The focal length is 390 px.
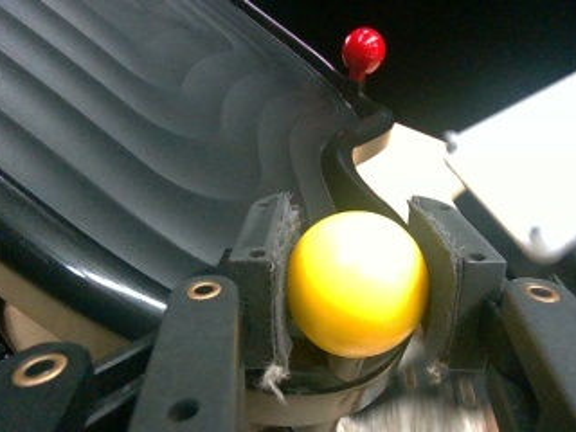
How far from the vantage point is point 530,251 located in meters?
0.104

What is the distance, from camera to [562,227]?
0.329ft

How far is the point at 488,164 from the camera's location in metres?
0.121

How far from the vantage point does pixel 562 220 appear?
0.101 metres

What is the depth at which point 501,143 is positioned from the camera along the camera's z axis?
0.402 ft

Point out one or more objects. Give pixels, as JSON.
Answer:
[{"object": "red ball", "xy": [364, 47]}]

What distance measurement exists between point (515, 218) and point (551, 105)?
44mm

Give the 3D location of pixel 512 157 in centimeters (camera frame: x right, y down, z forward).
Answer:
(7.0, -1.8, 11.7)

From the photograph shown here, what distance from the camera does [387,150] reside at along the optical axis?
0.508 m

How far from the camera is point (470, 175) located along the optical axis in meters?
0.123

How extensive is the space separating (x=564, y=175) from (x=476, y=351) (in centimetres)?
6.7

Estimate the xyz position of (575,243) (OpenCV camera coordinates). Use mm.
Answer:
(84, 8, 108)

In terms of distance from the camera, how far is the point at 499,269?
0.069 meters
